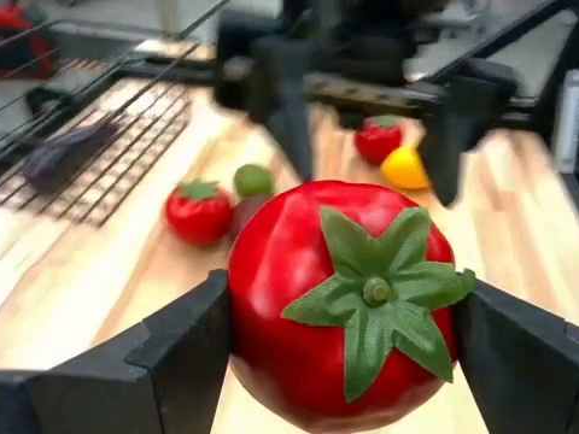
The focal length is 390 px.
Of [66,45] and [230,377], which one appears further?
[66,45]

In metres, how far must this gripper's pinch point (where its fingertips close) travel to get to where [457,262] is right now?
0.35

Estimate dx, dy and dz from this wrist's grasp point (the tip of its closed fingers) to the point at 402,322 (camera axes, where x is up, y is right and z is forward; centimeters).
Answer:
(-0.3, 0.9, -2.6)

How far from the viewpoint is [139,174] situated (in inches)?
20.12

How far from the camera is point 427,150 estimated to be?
0.24m

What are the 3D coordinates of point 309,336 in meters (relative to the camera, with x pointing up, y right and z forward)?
(-0.026, 0.004, 0.084)

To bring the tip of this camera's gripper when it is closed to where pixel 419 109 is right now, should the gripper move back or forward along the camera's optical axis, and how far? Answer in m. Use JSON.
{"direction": "forward", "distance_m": 0.134}

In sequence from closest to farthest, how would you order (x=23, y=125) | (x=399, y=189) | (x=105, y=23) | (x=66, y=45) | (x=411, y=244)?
(x=411, y=244)
(x=399, y=189)
(x=23, y=125)
(x=66, y=45)
(x=105, y=23)

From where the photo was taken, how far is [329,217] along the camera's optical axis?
0.09 m

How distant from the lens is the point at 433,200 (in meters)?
0.49

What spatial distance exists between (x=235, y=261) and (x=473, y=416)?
0.970ft

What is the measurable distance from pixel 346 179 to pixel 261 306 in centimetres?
44.5

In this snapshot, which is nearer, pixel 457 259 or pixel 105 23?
pixel 457 259

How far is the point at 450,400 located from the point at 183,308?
0.30 m

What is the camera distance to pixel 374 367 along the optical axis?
80 mm

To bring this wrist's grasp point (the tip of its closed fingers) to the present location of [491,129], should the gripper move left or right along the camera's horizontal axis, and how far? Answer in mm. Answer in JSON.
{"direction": "right", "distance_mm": 121}

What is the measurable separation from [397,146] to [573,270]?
0.817ft

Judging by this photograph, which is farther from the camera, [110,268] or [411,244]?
[110,268]

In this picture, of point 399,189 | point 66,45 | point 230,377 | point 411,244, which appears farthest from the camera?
point 66,45

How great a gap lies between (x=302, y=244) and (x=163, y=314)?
0.03 m

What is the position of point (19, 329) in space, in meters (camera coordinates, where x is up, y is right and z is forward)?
(-0.098, -0.235, 0.347)

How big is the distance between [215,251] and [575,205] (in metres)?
0.46

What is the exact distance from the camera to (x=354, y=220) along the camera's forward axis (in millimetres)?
91

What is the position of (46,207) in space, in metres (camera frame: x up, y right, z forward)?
(0.010, -0.279, 0.458)

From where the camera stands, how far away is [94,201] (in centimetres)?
46.8

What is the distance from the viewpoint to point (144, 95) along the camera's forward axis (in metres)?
0.66

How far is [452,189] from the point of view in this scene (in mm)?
199
